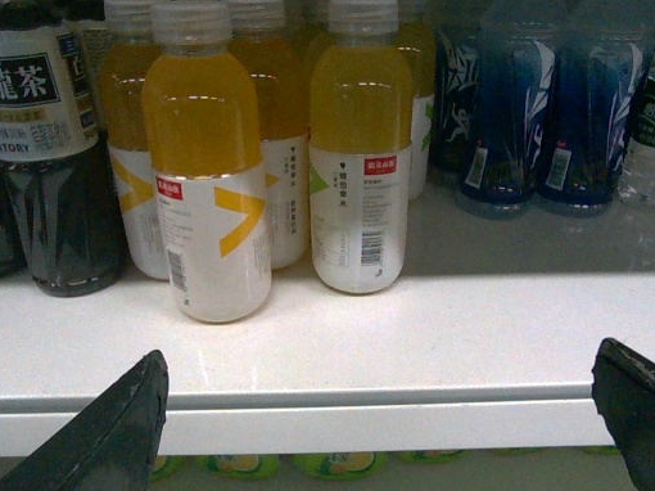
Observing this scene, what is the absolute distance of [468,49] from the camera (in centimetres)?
45.9

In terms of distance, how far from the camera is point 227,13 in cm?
26.5

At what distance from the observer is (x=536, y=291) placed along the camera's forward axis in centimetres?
36.2

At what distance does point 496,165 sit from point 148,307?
30.7cm

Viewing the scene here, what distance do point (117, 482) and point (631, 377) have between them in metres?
0.086

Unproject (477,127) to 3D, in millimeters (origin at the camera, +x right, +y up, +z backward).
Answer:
(131, 104, -448)

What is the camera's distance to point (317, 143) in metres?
0.317

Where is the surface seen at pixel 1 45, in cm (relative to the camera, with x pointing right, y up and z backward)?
(-17.6, 10.8, -27.5)

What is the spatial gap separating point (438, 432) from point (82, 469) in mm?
252

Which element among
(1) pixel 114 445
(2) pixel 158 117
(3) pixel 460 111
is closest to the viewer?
(1) pixel 114 445

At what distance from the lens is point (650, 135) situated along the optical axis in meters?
0.429

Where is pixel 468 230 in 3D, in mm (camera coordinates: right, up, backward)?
(122, 13, -442)

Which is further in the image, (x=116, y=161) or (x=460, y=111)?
(x=460, y=111)

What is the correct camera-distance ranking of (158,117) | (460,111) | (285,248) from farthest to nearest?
(460,111)
(285,248)
(158,117)

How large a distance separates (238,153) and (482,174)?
0.254 metres

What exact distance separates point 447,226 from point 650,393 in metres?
0.374

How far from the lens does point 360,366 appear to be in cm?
29.9

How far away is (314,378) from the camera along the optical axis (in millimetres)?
292

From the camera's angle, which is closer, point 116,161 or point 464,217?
point 116,161

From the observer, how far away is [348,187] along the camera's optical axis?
1.044 ft

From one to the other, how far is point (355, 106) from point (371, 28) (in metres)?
0.043

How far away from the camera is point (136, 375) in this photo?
0.291 feet
